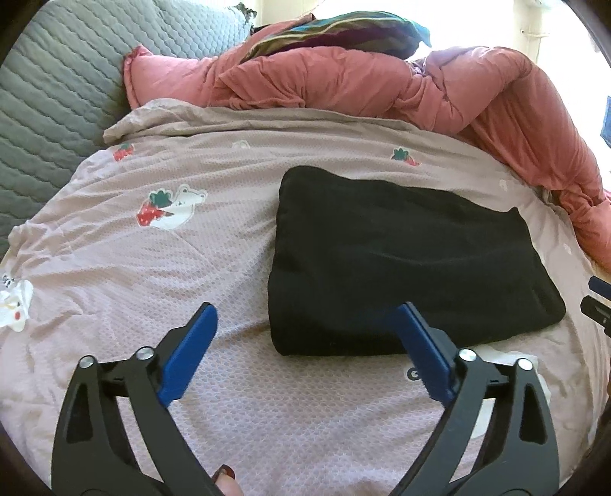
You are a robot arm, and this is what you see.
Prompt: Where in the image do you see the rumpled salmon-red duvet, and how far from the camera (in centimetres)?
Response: (382, 84), 42 centimetres

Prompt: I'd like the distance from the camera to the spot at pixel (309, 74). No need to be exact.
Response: 41 centimetres.

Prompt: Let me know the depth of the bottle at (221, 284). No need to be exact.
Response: This photo doesn't show any bottle.

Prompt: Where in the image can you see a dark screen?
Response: I'd need a view that shows the dark screen, and this one doesn't.

